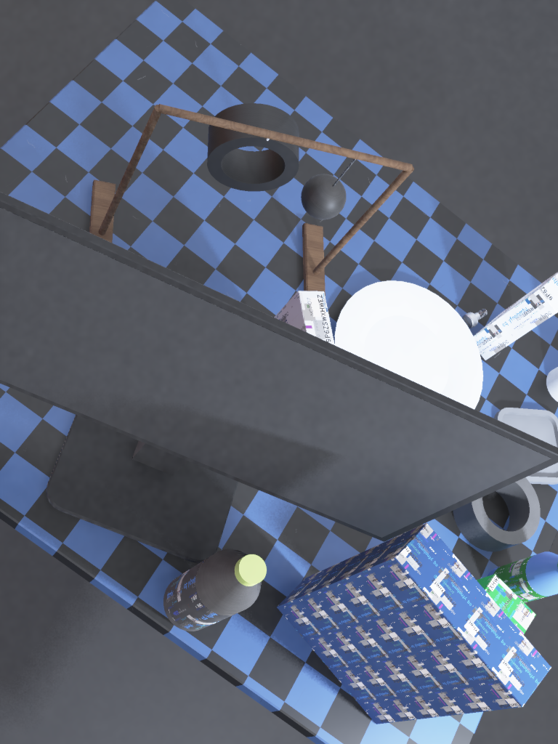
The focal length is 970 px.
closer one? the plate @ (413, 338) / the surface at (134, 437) the surface at (134, 437)
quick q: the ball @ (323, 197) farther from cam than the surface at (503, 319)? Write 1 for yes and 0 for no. 0
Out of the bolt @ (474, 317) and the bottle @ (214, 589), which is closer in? the bottle
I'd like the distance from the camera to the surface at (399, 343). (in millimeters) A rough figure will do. 1419 millimetres
